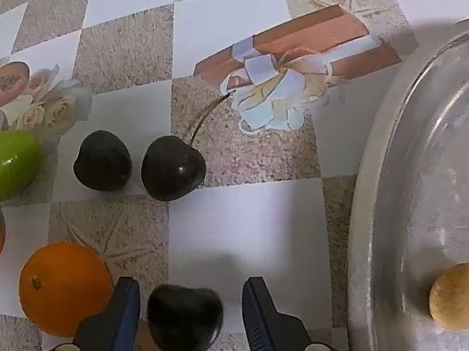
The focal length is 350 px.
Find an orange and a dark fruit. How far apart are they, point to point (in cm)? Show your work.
Orange: at (66, 283), depth ≈ 12.5 cm
Dark fruit: at (183, 316), depth ≈ 10.9 cm
Difference across the image ≈ 4.5 cm
Depth difference = 12.5 - 10.9 = 1.6 cm
Distance = sqrt(difference across the image^2 + depth difference^2) = sqrt(4.5^2 + 1.6^2) = 4.8 cm
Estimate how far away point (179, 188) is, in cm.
14.3
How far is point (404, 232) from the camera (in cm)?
11.6
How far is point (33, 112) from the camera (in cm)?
20.0
